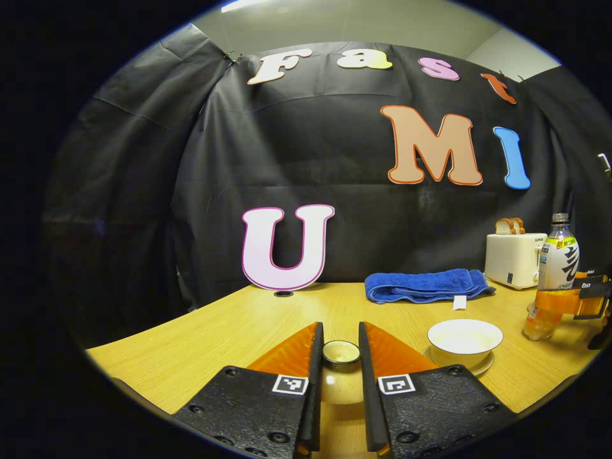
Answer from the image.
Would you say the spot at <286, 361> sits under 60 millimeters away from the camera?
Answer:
No.
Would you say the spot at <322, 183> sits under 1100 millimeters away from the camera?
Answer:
Yes.
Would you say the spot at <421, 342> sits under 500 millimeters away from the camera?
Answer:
Yes.
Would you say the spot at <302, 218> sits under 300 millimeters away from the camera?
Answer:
No.
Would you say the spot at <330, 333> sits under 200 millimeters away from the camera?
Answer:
No.
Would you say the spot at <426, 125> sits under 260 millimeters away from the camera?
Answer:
No.
